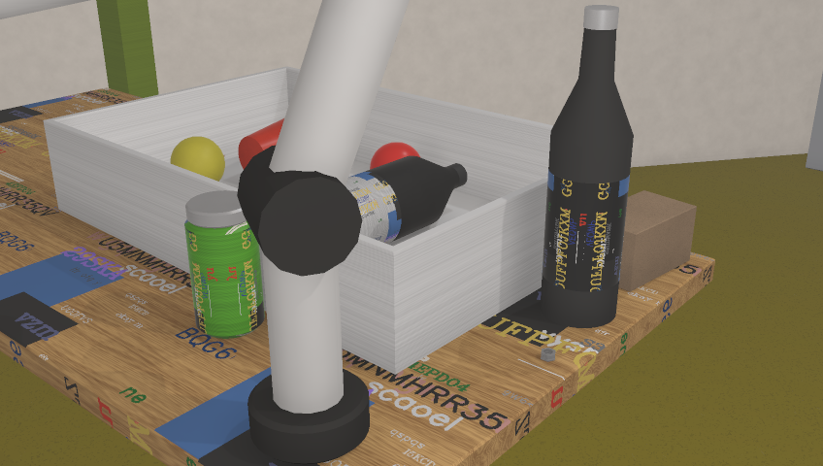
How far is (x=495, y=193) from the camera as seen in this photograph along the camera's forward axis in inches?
45.82

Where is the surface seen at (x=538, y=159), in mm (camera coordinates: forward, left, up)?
(1101, -157, 91)

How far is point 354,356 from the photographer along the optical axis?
2.683 ft

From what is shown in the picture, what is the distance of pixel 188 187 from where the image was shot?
928mm

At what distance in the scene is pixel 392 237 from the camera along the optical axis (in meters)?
1.010

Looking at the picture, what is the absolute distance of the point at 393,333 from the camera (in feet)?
2.541

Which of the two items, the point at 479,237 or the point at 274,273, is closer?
the point at 274,273

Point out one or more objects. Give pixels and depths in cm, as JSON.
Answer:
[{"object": "jar", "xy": [223, 266], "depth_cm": 81.3}]

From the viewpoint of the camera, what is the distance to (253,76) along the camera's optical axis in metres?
1.330

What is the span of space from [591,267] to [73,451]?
158.1 cm

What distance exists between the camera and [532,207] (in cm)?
89.0

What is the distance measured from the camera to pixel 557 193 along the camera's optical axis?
32.58 inches

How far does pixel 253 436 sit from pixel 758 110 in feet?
11.843

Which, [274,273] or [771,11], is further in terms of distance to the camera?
[771,11]

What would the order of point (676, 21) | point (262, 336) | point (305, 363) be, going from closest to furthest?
point (305, 363)
point (262, 336)
point (676, 21)

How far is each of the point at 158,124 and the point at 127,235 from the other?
0.767 ft

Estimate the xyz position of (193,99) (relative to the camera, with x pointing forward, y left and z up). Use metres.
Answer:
(1.260, 0.310, 0.190)

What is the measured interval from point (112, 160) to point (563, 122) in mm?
529
